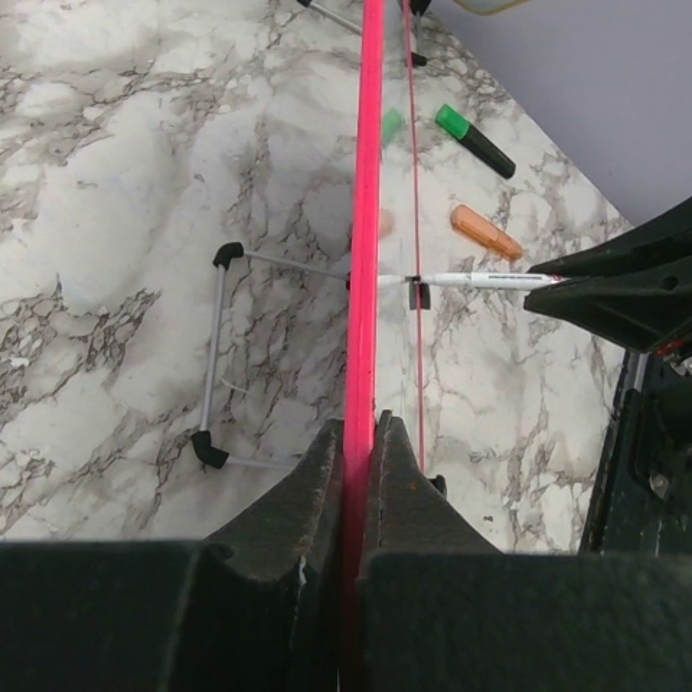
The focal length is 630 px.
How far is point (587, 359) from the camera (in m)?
0.63
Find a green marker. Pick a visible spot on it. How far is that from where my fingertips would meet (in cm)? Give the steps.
Where the fingertips would meet: pixel (361, 432), depth ≈ 14.9 cm
Green marker: pixel (451, 121), depth ≈ 64.4 cm
Ahead = object depth - fingertip depth = 64.4 - 14.9 = 49.5 cm
Right of the fingertips ≈ 6.9 cm
Down from the fingertips ≈ -25.8 cm
Straight-line distance = sqrt(ahead^2 + right^2 + down^2) = sqrt(49.5^2 + 6.9^2 + (-25.8)^2) = 56.2 cm
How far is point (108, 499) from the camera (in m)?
0.32
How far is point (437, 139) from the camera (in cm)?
63.9
